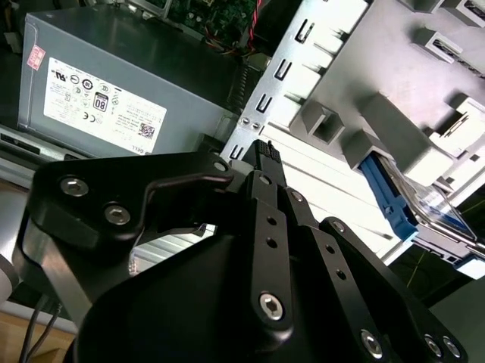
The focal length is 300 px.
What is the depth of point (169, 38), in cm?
26.7
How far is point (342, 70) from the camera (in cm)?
32.7
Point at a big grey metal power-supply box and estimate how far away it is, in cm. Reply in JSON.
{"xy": [118, 85], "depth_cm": 19.3}
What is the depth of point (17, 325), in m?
0.819
